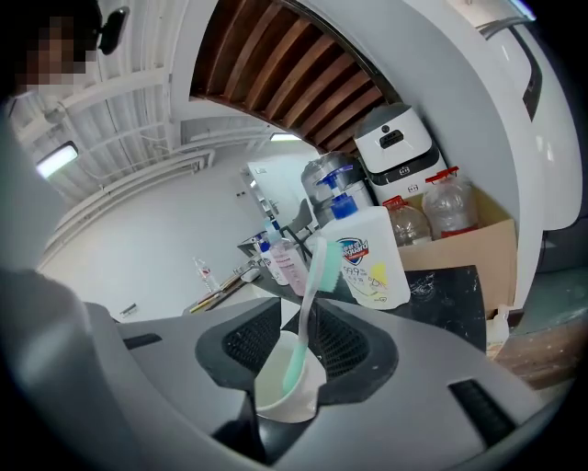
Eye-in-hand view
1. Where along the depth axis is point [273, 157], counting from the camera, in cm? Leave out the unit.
315.5
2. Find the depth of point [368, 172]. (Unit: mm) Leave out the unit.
980
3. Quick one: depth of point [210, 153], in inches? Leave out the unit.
75.8
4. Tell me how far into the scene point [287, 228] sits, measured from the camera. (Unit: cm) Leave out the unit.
142.1
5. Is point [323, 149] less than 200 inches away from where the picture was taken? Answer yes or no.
yes
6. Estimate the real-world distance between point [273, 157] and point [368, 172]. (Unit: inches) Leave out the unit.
109.9
